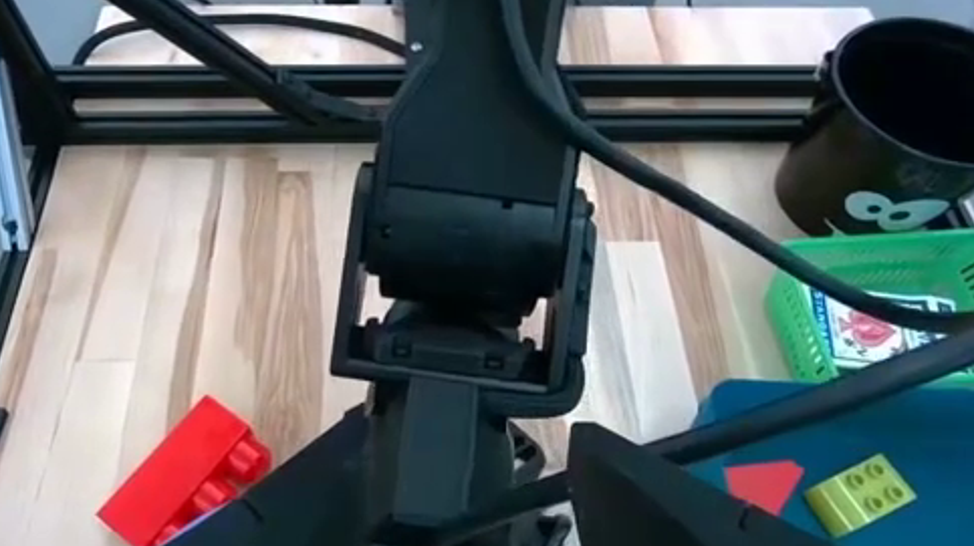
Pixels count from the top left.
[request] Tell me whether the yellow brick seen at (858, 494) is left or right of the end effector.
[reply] right
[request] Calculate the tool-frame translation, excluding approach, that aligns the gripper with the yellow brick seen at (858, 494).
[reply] right 26.8 cm; down 18.1 cm
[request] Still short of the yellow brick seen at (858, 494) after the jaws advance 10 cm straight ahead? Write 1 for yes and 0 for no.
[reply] 1
